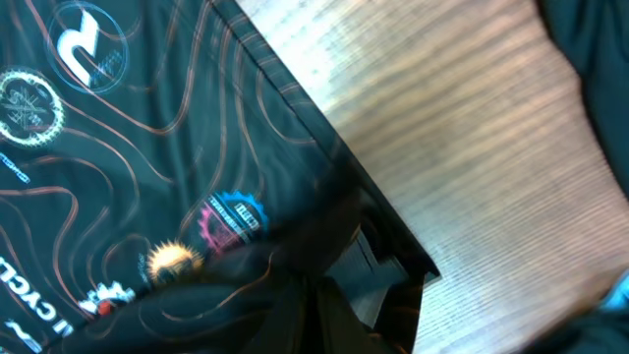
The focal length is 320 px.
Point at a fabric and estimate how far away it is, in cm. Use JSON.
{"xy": [175, 155], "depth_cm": 18.4}
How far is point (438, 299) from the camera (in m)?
0.194
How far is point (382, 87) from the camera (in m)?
0.167
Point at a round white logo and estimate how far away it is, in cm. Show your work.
Location: (31, 107)
Edges: (32, 73), (32, 147)
Size in the image = 147 − 73 = 74 px
Real size ≈ 4.3 cm
Distance from the camera = focal length × real size ÷ size in the image = 320 × 4.3 ÷ 74 = 18.6 cm
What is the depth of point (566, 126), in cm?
16.5
